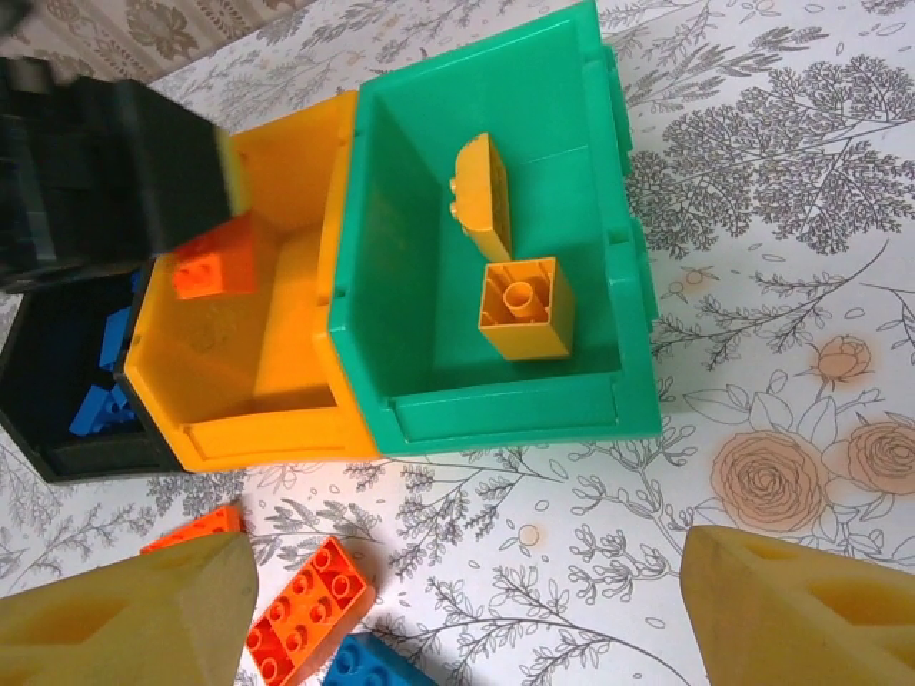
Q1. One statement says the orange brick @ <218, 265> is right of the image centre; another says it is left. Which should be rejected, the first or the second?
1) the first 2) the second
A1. 1)

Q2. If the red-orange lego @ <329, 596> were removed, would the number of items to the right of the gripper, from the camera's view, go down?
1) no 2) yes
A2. 1)

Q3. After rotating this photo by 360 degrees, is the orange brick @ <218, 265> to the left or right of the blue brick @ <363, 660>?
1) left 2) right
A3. 1)

